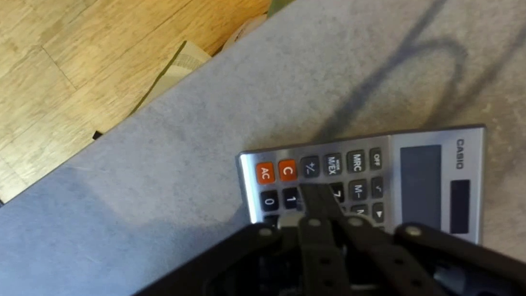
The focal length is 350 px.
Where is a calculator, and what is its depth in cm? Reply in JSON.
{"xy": [403, 175], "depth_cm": 21.9}
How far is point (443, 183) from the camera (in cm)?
21.6
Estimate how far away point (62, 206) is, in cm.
24.2
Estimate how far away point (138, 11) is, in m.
0.91
